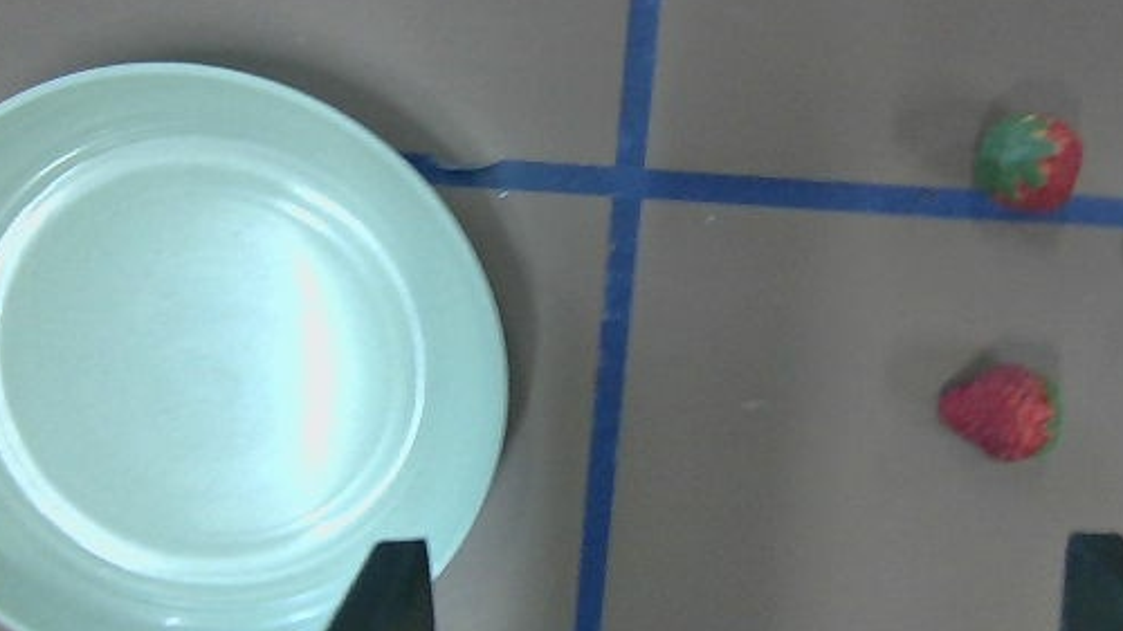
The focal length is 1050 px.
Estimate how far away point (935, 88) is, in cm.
34.1
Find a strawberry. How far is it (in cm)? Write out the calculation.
Pixel: (1002, 409)
Opposite edges: (939, 412), (1058, 412)
Size in the image = 1058 - 939 = 119 px
Physical size ~ 3.9 cm
Depth = focal length * physical size / size in the image = 1050 * 3.9 / 119 = 34.4 cm
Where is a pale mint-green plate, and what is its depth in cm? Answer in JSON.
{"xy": [218, 355], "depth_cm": 34.1}
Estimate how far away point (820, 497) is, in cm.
37.5
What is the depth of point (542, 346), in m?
0.354
